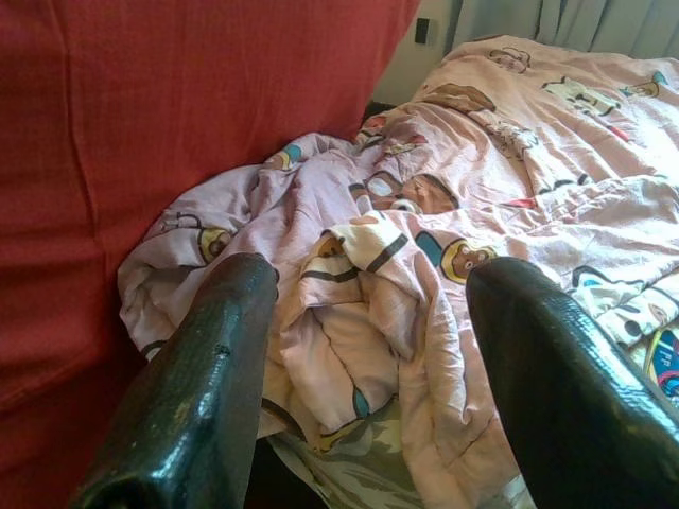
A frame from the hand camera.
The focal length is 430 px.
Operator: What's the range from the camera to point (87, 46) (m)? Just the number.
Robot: 0.285
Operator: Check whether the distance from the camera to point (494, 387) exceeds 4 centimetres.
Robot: Yes
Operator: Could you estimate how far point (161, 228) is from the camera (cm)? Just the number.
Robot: 49.7
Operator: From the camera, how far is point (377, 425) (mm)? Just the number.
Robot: 449
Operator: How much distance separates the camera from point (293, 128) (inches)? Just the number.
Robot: 26.0
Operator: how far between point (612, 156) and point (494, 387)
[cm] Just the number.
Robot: 88.2
